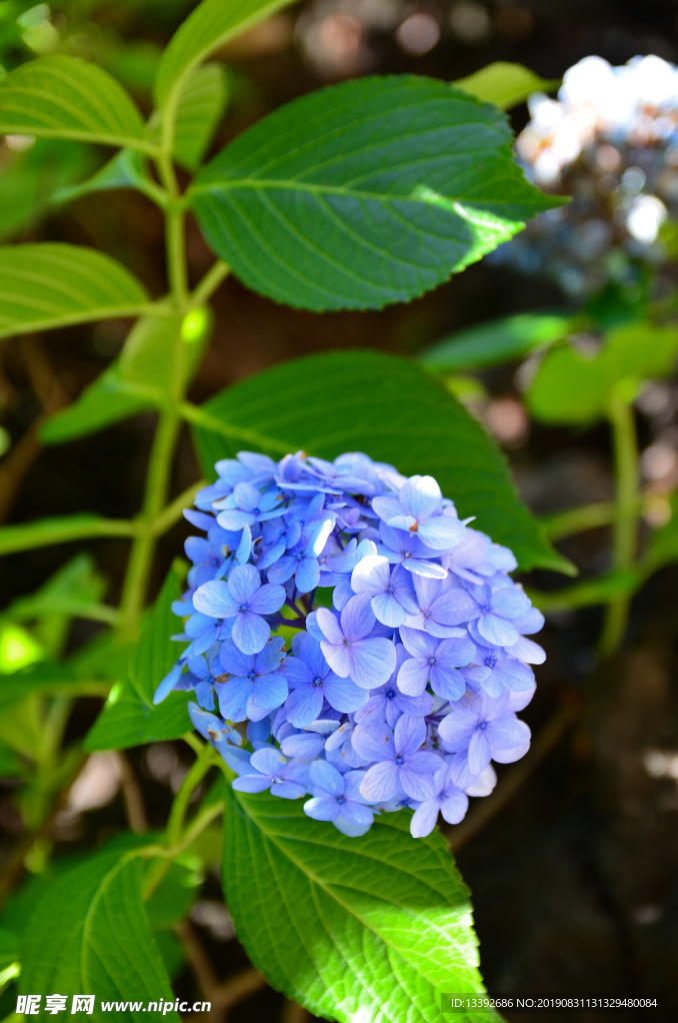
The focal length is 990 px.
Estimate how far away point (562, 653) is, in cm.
53.2
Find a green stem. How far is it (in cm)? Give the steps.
Position in the image: (623, 514)
Endpoints: (612, 651), (627, 400)
Apparent span = sqrt((627 - 612)^2 + (651 - 400)^2) = 251 px
Real span: about 13.1 cm
Depth = focal length * real span / apparent span = 990 * 13.1 / 251 = 51.7 cm
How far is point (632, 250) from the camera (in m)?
0.50
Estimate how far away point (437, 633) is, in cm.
23.5
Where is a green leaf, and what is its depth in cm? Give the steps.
Position in the image: (379, 431)
Endpoints: (235, 385), (569, 568)
Apparent span = sqrt((569 - 235)^2 + (568 - 385)^2) = 381 px
Real span: about 12.4 cm
Depth = focal length * real span / apparent span = 990 * 12.4 / 381 = 32.2 cm
